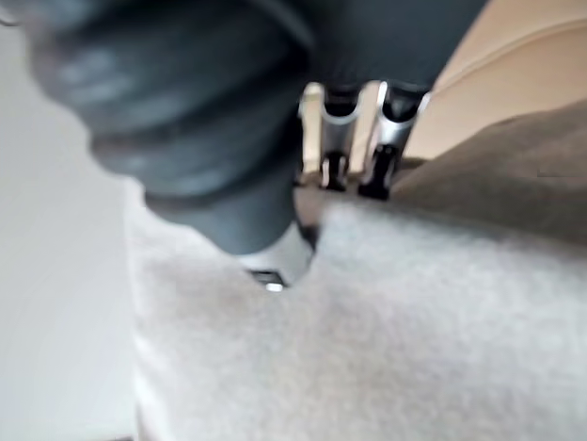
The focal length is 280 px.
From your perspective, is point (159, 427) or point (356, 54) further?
point (159, 427)

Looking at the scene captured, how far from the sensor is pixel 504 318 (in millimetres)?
76

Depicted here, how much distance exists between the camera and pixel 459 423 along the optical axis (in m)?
0.071

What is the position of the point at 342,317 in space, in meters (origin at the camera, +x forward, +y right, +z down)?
(0.092, 0.016, 0.032)

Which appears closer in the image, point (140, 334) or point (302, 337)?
point (302, 337)

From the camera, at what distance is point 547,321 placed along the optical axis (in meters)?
0.072

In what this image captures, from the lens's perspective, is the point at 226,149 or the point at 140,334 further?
the point at 140,334

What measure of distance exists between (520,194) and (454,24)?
0.064 meters

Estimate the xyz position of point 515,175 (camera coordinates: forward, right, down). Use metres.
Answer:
(0.101, 0.078, -0.016)

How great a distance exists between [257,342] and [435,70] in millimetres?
100

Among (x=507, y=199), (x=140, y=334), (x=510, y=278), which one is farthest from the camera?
(x=140, y=334)

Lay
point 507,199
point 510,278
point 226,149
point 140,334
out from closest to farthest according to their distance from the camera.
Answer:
point 226,149 → point 510,278 → point 507,199 → point 140,334

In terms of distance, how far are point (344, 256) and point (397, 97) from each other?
5.5 cm

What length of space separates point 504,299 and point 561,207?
0.038m

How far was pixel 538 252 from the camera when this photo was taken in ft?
0.257

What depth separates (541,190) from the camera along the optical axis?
0.095 meters

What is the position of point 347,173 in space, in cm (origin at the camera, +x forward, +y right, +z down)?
(12.5, 2.4, -2.0)

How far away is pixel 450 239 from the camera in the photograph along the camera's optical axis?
8.7cm

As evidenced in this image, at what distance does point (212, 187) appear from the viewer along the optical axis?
0.060 metres

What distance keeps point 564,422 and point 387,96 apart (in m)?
0.100

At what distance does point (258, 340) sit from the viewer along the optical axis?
0.102 metres

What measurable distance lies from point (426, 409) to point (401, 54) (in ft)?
0.296

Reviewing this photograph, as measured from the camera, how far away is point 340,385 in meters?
0.082
